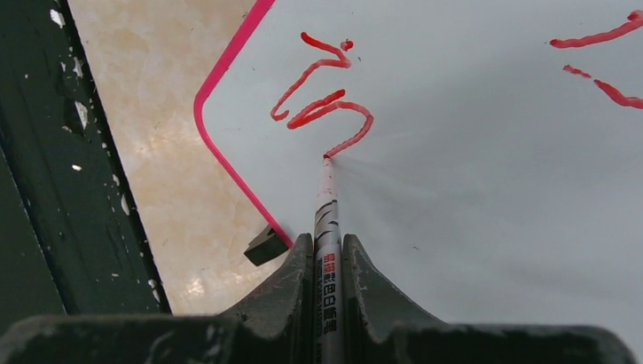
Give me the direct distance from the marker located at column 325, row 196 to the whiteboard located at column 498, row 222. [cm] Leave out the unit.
7.2
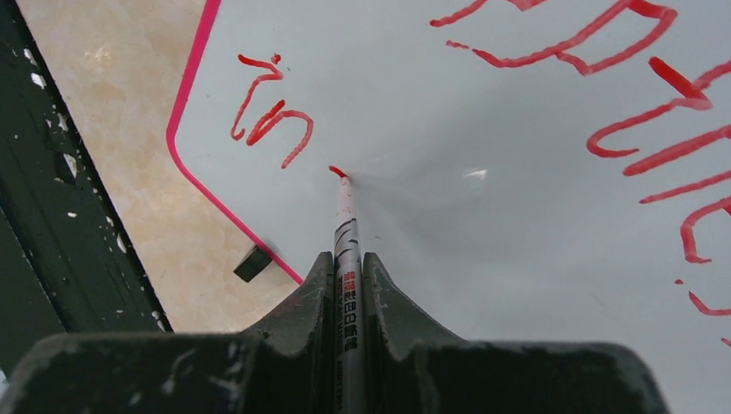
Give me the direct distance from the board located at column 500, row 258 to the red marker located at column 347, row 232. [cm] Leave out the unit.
7.5
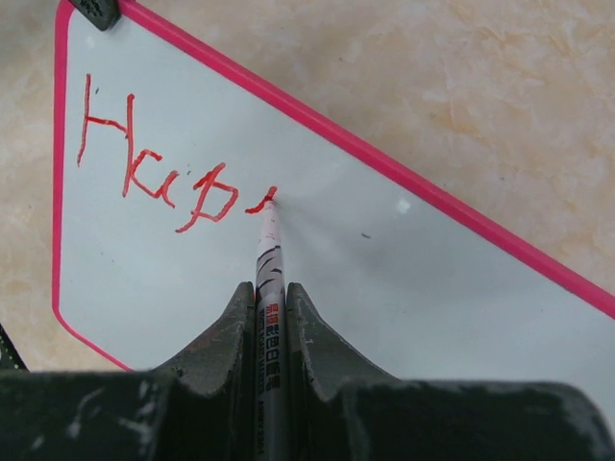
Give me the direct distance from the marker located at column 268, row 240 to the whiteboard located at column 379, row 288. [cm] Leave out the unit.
6.6
